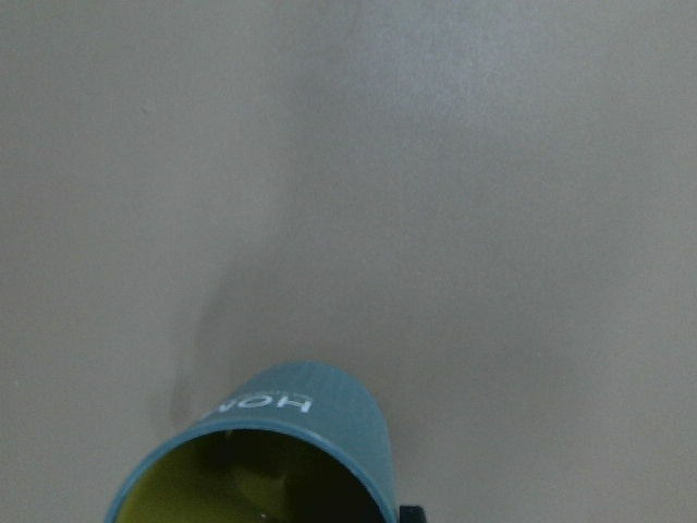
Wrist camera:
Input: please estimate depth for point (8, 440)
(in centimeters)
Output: 23.5 centimetres.
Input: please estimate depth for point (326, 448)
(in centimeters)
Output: 14.1 centimetres.
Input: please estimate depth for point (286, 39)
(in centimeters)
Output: 25.3 centimetres.
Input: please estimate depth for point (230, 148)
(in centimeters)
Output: 24.9 centimetres.
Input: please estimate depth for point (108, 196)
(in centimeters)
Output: 24.5 centimetres.
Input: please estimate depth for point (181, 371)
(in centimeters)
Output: 24.1 centimetres.
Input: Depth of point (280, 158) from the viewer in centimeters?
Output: 25.0 centimetres.
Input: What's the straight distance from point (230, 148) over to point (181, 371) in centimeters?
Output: 11.1 centimetres.
